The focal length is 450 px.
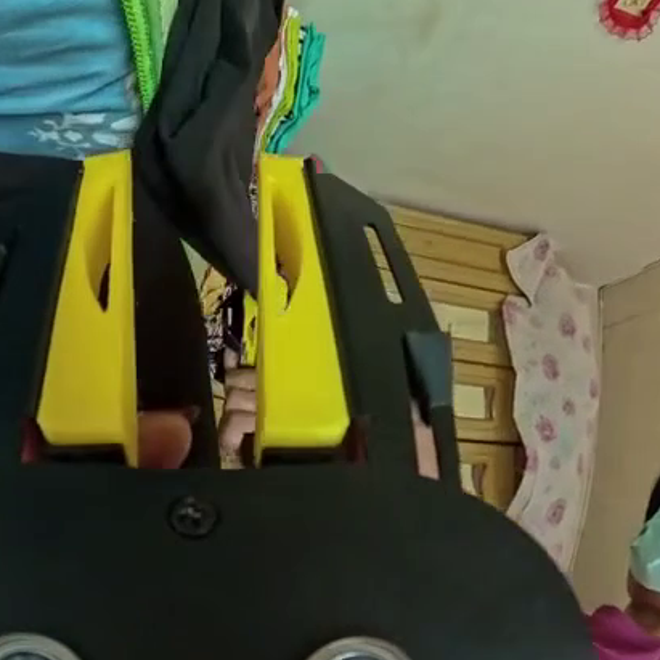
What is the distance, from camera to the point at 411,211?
266.4cm

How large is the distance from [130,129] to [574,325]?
3.04 m

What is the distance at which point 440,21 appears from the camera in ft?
4.44

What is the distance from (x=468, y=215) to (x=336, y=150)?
1020 millimetres

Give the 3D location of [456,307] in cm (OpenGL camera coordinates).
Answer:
(73.0, 9.9, -265.3)

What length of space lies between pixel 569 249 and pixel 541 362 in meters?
0.93

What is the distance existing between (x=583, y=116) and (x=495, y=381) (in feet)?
4.79

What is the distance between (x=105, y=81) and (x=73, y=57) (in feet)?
0.08

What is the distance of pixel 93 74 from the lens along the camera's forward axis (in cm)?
18.1

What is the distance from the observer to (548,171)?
7.198 feet

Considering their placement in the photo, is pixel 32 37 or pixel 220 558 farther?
pixel 32 37

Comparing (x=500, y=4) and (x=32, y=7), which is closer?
(x=32, y=7)

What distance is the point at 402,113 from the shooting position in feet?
6.16

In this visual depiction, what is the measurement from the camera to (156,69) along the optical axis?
0.20 meters

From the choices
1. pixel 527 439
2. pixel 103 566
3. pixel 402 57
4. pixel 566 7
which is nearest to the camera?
pixel 103 566

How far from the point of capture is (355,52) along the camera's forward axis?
153.8 centimetres

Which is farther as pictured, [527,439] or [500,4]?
[527,439]

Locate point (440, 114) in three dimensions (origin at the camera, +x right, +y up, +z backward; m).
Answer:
(0.534, 0.898, -1.861)

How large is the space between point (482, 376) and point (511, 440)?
1.351 ft

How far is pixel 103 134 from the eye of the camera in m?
0.24

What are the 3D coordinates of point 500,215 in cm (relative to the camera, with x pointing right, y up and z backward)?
(106.4, 62.1, -270.0)

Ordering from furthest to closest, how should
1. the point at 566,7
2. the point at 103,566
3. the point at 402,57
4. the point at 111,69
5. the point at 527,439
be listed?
the point at 527,439
the point at 402,57
the point at 566,7
the point at 111,69
the point at 103,566

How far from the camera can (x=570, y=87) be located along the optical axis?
63.38 inches
